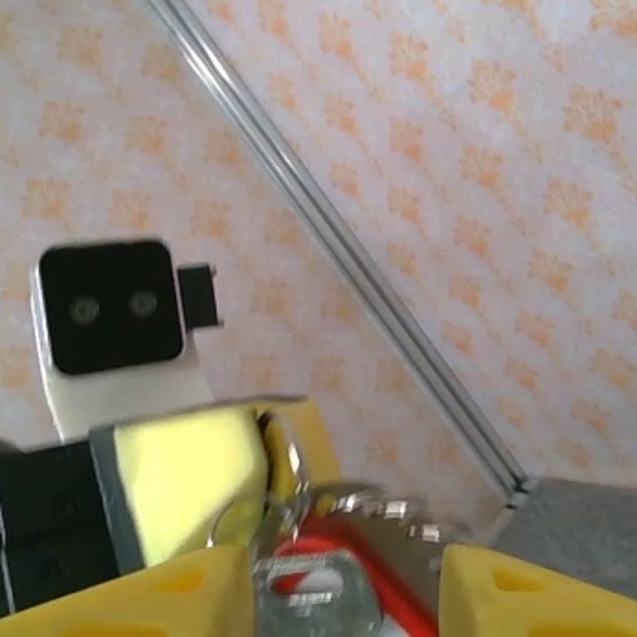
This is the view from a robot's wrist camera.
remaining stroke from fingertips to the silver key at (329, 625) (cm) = 3.3
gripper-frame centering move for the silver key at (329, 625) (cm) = left by 0.4 / down by 4.8
